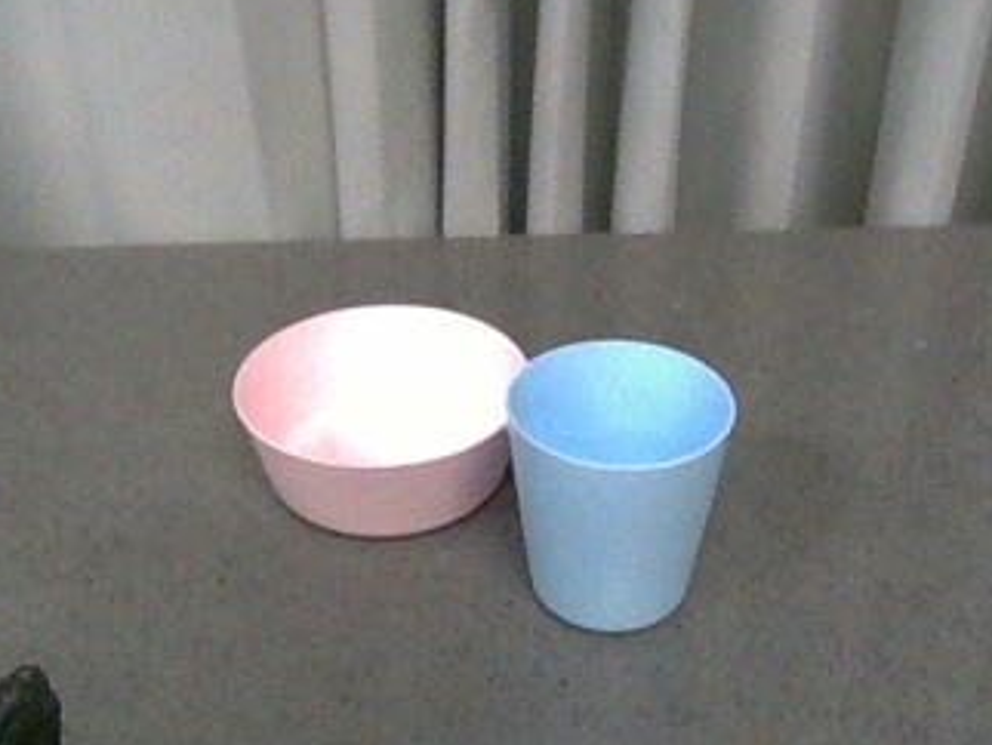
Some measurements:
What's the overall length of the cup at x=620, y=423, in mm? 104 millimeters
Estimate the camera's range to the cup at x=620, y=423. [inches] 17.9 inches
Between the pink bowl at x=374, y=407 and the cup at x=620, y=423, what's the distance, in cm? 13.6 centimeters
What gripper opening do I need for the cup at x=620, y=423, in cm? 6.5 centimeters
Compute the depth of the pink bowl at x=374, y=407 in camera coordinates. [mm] 550 millimeters
